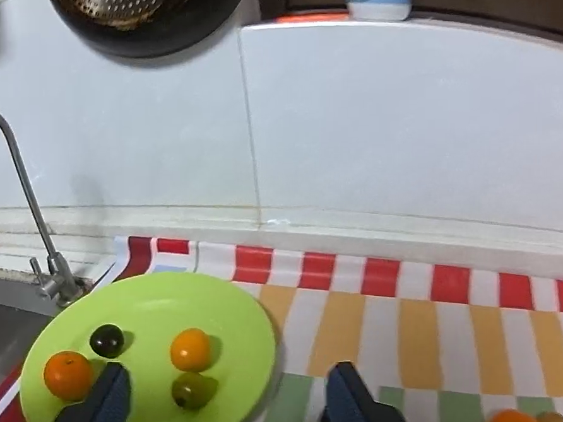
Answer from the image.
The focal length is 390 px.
If the dark fruit located at (192, 389) were slid sideways to the nearer side edge of the photo, which edge would it reach, left or right?

Left.

Panning a tight window horizontally from the orange fruit located at (66, 369) toward the dark fruit located at (192, 389): is that a pan to the right or left?

Right.

